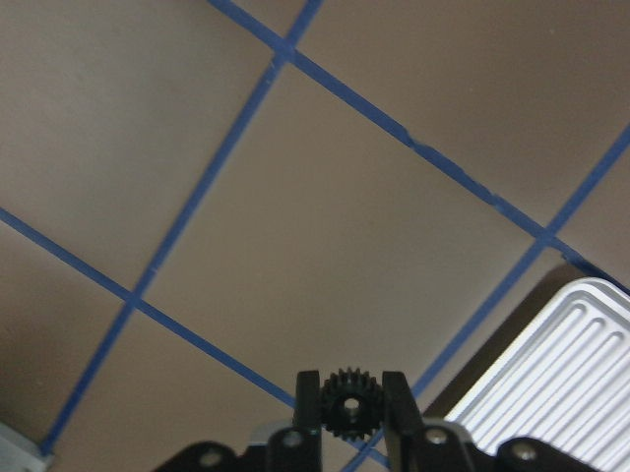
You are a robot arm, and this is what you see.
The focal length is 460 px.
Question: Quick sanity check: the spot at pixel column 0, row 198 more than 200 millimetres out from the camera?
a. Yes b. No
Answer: a. Yes

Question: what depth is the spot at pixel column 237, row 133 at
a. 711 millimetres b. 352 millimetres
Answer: b. 352 millimetres

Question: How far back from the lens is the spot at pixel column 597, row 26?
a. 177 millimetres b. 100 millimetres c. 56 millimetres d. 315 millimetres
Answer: d. 315 millimetres

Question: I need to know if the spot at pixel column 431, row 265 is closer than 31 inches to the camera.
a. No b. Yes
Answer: b. Yes

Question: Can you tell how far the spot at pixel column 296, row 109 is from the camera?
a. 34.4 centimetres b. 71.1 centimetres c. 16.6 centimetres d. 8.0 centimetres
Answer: a. 34.4 centimetres

